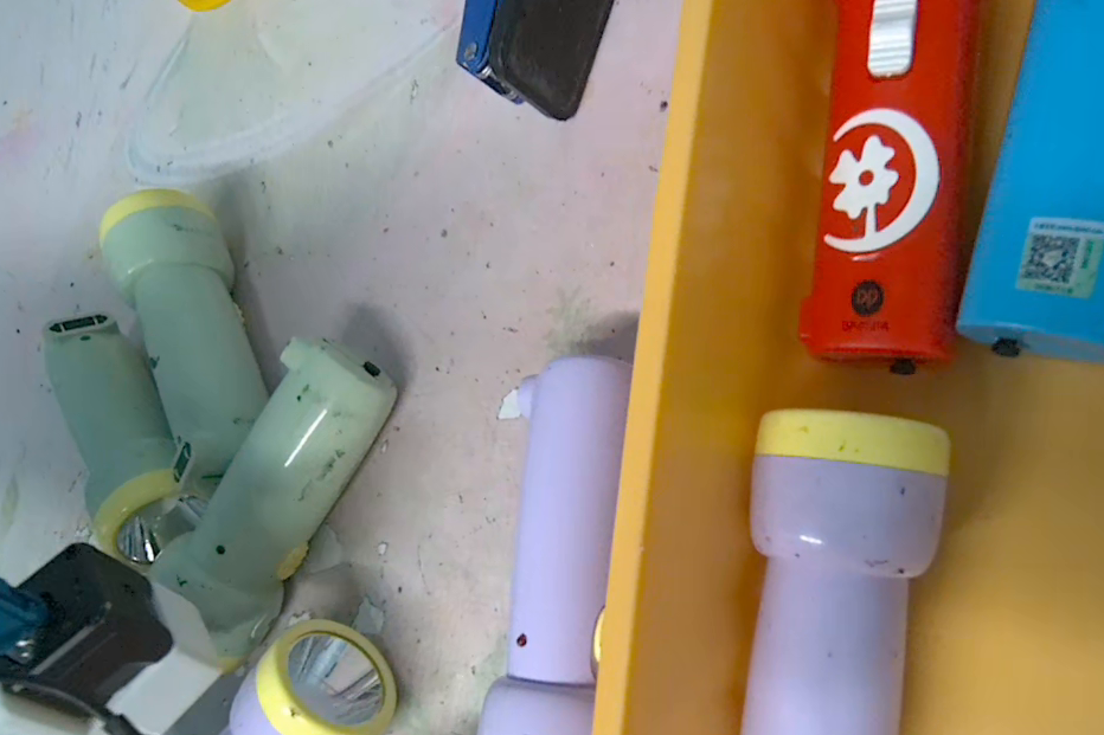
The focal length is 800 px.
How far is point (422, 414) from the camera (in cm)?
30.1
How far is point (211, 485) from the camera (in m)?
0.305
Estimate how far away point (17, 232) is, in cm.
46.9
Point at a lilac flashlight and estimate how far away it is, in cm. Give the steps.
Location: (851, 477)
Edge pixels: (746, 693), (900, 707)
Apparent size = sqrt((900 - 746)^2 + (707 - 693)^2) = 155 px
Real size ≈ 3.5 cm
Depth = focal length * real size / apparent size = 800 * 3.5 / 155 = 18.1 cm
